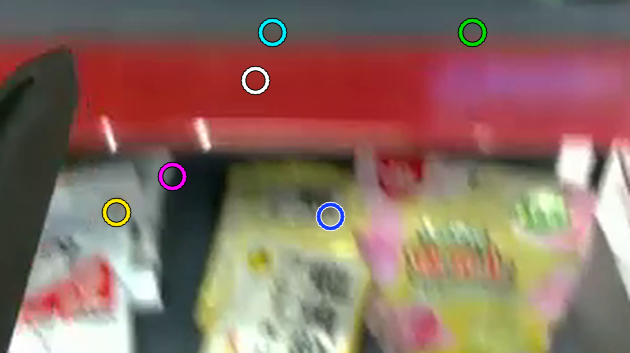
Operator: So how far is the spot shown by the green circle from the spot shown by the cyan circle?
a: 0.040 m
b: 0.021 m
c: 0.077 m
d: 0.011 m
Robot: c
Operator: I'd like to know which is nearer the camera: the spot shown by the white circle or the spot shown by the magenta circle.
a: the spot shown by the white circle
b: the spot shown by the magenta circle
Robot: a
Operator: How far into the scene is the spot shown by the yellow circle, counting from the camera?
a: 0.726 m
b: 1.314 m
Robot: a
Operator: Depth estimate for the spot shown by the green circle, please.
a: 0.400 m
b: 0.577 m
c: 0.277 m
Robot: c
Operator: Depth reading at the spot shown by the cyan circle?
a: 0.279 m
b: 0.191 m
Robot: a
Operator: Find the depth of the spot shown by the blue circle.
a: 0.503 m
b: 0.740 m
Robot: b
